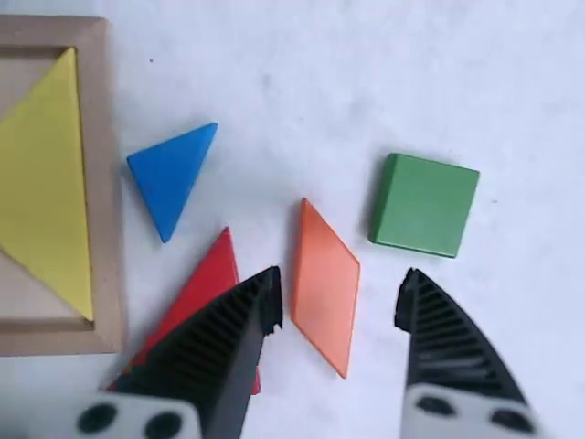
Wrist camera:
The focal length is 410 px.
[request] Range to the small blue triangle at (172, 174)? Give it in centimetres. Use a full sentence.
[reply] The small blue triangle at (172, 174) sits 14.5 centimetres from the camera.
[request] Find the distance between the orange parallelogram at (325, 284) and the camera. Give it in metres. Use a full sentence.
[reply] The distance from the camera to the orange parallelogram at (325, 284) is 0.162 metres.
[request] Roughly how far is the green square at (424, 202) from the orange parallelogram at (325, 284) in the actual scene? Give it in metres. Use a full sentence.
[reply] The orange parallelogram at (325, 284) lies at a distance from the green square at (424, 202) of about 0.049 metres.
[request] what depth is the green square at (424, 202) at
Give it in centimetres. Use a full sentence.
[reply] Looking through the camera, the green square at (424, 202) is about 15.4 centimetres away.
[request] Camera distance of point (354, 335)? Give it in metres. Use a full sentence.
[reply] Point (354, 335) is at a depth of 0.171 metres.
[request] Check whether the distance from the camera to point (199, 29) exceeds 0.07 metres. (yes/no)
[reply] Yes
